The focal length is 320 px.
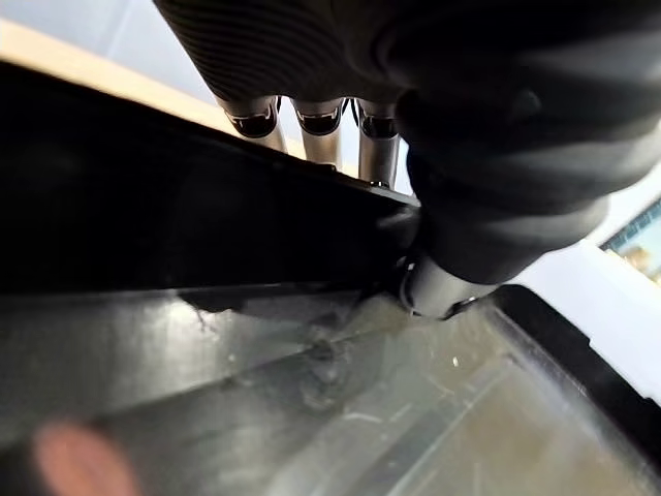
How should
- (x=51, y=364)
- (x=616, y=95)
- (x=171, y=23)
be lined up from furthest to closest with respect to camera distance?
1. (x=51, y=364)
2. (x=171, y=23)
3. (x=616, y=95)

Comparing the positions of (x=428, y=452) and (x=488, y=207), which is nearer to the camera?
(x=488, y=207)

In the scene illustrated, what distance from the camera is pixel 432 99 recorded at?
6.8cm

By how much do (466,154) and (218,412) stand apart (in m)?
0.126

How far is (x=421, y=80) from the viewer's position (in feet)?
0.217

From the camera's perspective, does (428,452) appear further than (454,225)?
Yes

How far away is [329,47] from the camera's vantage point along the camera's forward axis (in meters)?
0.081

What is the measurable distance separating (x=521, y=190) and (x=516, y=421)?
14.3 centimetres

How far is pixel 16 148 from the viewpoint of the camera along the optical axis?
66 mm

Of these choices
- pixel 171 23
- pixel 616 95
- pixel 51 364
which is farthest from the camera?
pixel 51 364

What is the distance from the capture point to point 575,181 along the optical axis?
68mm

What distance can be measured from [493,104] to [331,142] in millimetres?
87

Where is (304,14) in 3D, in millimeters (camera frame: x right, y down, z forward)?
(-7, -54, 70)

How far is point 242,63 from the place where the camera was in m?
0.091

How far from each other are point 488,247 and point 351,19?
0.224 feet

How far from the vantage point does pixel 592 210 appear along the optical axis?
0.080m

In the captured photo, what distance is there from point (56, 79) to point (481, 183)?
9.0 centimetres

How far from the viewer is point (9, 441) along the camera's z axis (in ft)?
0.304

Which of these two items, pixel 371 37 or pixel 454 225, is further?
pixel 454 225

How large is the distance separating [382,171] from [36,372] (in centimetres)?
14.0

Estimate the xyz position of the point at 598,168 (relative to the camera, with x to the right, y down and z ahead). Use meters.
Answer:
(0.052, -0.020, 0.065)

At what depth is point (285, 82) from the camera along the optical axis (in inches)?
3.80

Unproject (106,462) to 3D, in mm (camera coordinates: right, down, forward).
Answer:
(-73, 62, 102)
